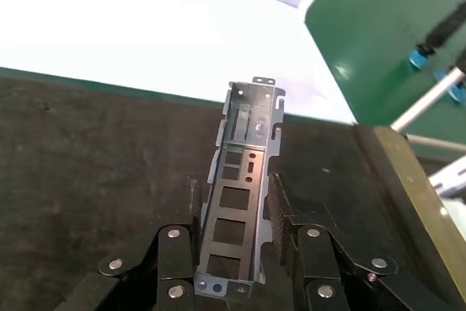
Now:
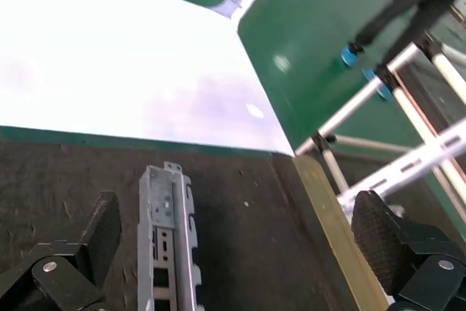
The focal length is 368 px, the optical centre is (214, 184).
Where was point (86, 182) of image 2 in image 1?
[163, 133]
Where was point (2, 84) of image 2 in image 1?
[84, 47]
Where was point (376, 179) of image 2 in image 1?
[465, 162]
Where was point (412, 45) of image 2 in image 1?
out of view
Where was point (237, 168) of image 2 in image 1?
[314, 135]
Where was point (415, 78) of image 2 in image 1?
out of view
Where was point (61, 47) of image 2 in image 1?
[137, 20]
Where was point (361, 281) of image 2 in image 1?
[459, 260]
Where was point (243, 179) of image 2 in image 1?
[321, 145]
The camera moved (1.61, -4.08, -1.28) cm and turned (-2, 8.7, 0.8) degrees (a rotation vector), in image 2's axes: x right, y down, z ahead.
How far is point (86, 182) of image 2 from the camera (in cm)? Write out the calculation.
In image 1: (163, 133)
Lens distortion: small
With the camera's turn undone = (163, 133) rotated by (2, -8.7, -0.8) degrees = (103, 119)
Shift in y = 119 - 182 = -63 px
Pixels from centre = 119 - 184 = -65 px
Depth = (focal length · move down - pixels from centre · move ahead) / shift = (368 · (-4.08) - (-65) · (-1.28)) / (-63) = (-1501.44 - 83.2) / (-63) = -1584.64 / (-63) = 25.2 cm
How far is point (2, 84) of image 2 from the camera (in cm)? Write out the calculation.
In image 1: (84, 47)
Lens distortion: small
With the camera's turn undone = (84, 47) rotated by (2, -8.7, -0.8) degrees = (12, 24)
Shift in y = 24 - 84 = -60 px
Pixels from centre = 24 - 184 = -160 px
Depth = (focal length · move down - pixels from centre · move ahead) / shift = (368 · (-4.08) - (-160) · (-1.28)) / (-60) = (-1501.44 - 204.8) / (-60) = -1706.24 / (-60) = 28.4 cm
